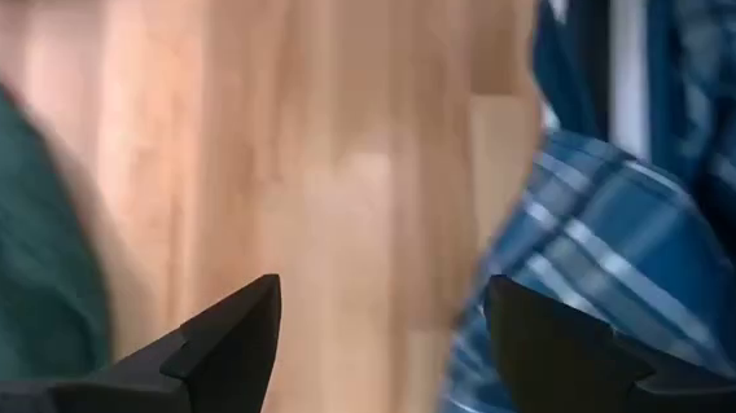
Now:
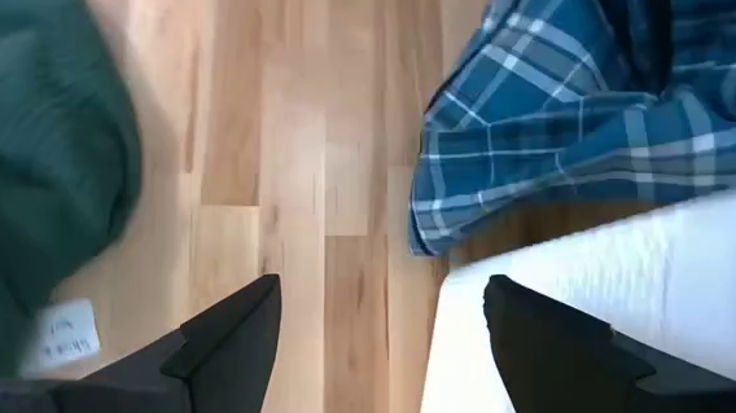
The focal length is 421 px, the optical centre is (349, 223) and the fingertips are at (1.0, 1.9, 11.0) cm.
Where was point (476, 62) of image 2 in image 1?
[526, 281]
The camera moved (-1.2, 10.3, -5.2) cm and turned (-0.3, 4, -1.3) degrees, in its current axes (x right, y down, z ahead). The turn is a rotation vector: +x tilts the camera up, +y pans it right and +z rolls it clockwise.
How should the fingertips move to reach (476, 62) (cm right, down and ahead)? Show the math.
Match in image 1: (526, 281)
Lens distortion: small
Without the rotation = (526, 281) rotated by (0.3, -4, 1.3) degrees = (491, 281)
Disparity in y = 281 - 62 = 219 px
Pixels from centre = 281 - 223 = 58 px
Depth = (focal length * move down - pixels from centre * move ahead) / disparity = (421 * 10.3 - 58 * (-5.2)) / 219 = (4336.3 - (-301.6)) / 219 = 4637.9 / 219 = 21.2 cm
Right of the camera = (x - centre x) * depth / focal length = (476 - 349) * 21.2 / 421 = 6.4 cm
Down from the camera = (y - centre y) * depth / focal length = (62 - 223) * 21.2 / 421 = -8.1 cm
Offset = (right, down, depth) - fingertips = (6.4, -8.1, 21.2) - (1.0, 1.9, 11.0) = (5.4, -10.0, 10.2) cm
Would the fingertips close on that exact spot? no
